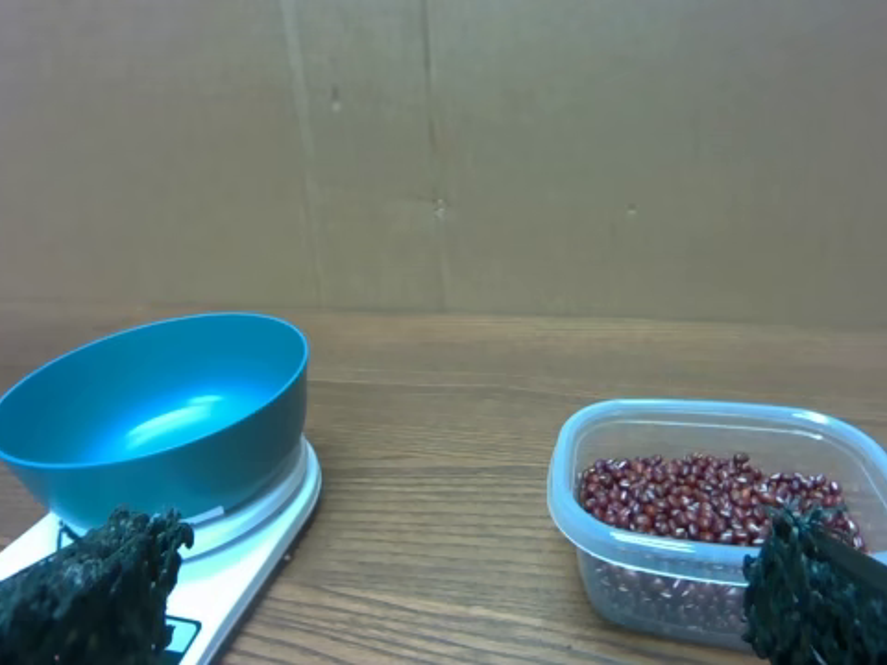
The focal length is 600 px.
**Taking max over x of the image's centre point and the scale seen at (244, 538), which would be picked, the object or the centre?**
The centre.

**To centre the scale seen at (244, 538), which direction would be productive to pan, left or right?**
Left.

